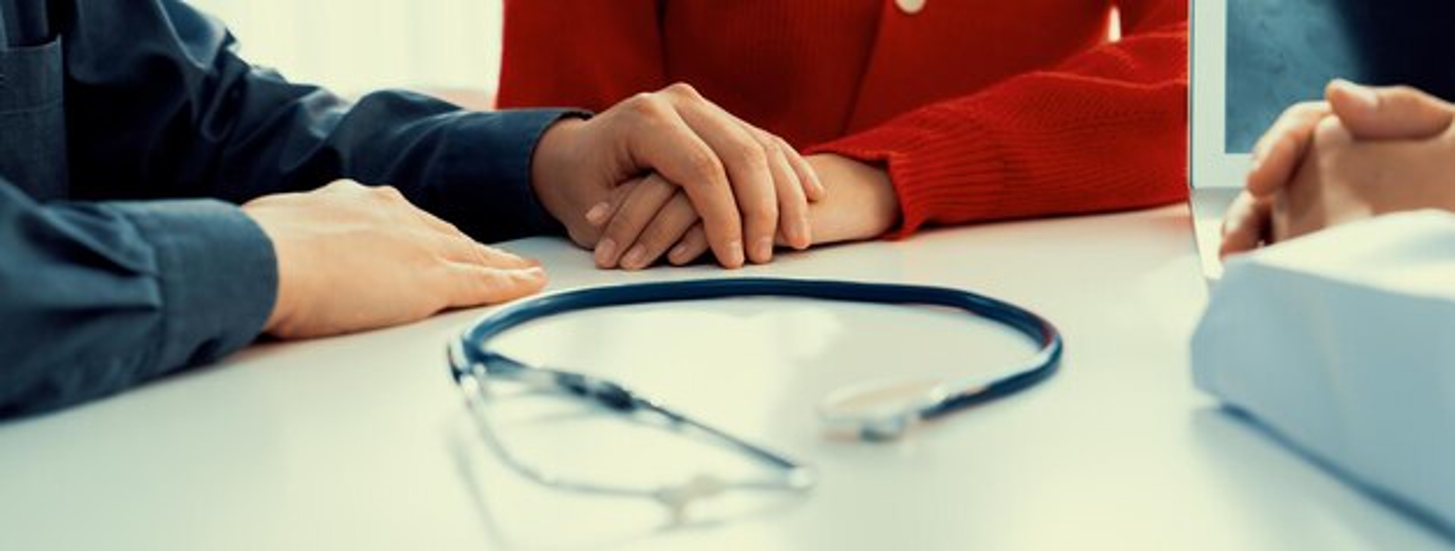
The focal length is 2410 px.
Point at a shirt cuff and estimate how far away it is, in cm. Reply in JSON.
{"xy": [208, 277], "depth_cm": 141.0}
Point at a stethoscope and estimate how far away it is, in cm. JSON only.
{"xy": [835, 410], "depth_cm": 125.6}
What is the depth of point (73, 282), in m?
1.351
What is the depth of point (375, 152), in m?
2.027
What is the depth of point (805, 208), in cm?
177.4
